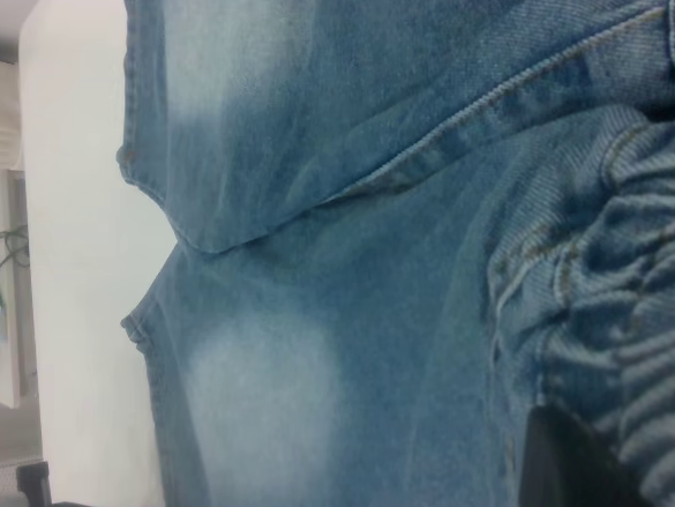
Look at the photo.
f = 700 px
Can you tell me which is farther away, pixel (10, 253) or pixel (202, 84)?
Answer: pixel (10, 253)
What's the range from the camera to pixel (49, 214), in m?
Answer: approx. 0.768 m
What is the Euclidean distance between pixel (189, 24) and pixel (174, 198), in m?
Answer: approx. 0.100 m
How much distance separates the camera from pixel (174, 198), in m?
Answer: approx. 0.427 m
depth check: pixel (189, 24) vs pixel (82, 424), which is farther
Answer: pixel (82, 424)
